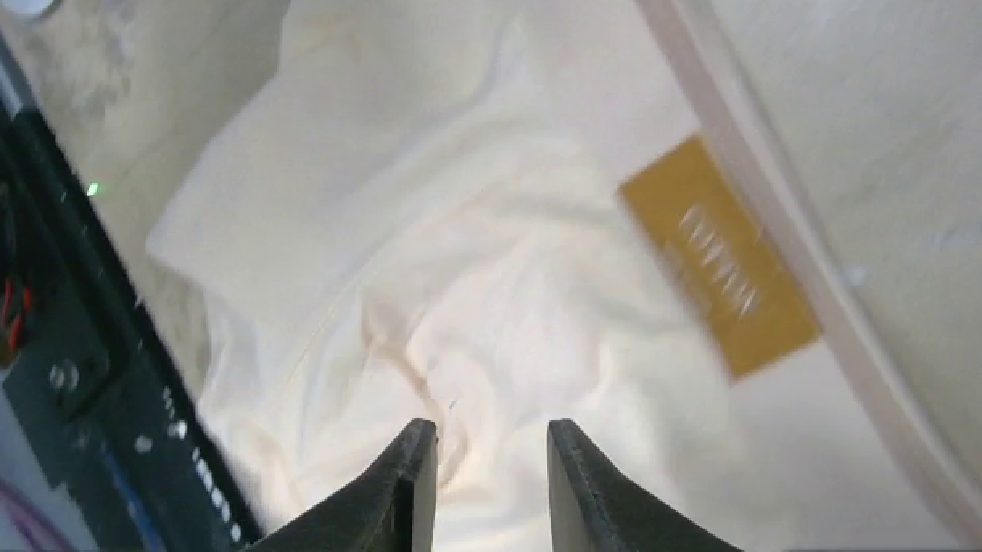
Quick question, how long is the gold COTTON label (metres)? Just the number.

0.058

Order the white cloth and the gold COTTON label by distance to the camera: which is closest?

gold COTTON label

Width across the gold COTTON label, please. Measure in metres. Just the number.

0.022

